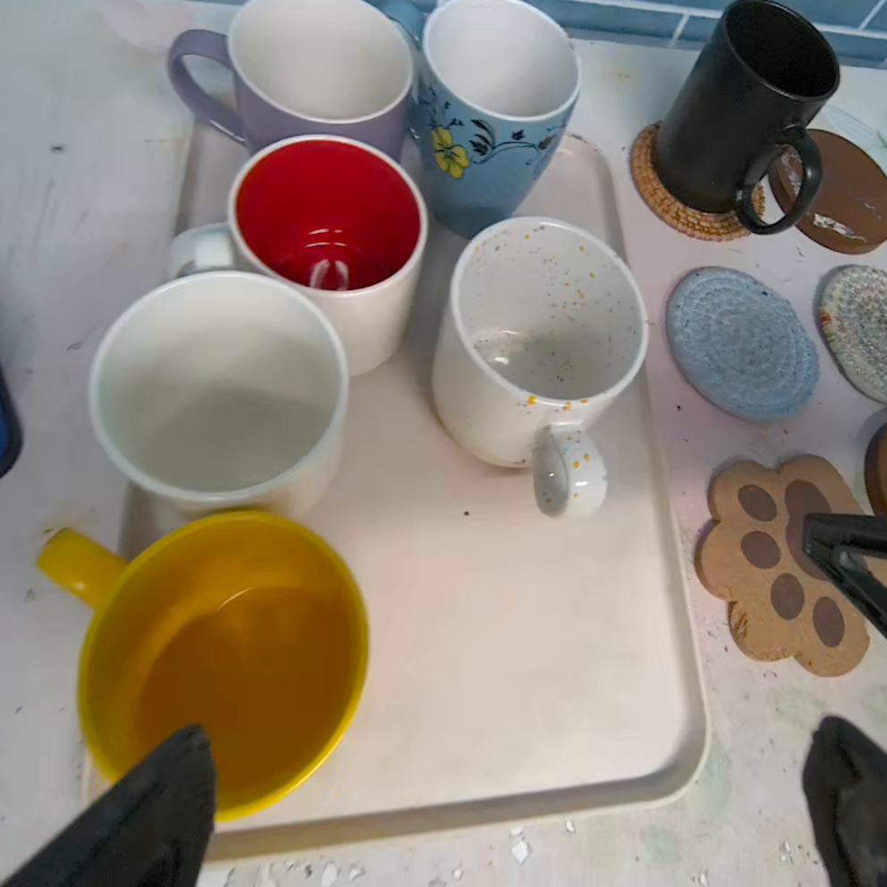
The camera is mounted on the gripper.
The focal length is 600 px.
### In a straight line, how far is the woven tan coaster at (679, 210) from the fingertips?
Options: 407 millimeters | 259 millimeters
407 millimeters

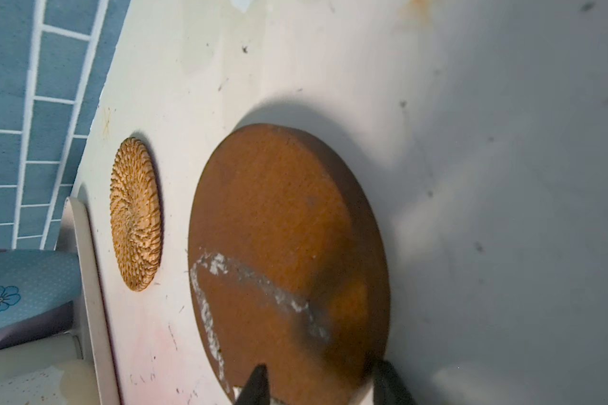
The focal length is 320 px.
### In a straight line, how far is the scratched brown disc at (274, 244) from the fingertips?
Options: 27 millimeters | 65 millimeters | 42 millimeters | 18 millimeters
42 millimeters

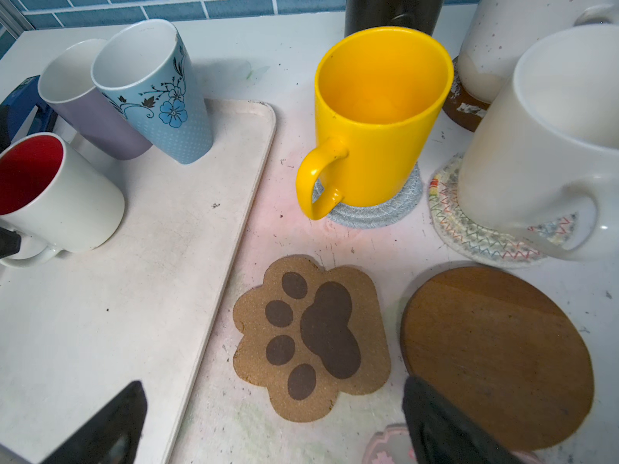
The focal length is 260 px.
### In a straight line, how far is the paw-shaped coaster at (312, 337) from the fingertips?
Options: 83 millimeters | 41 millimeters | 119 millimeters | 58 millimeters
119 millimeters

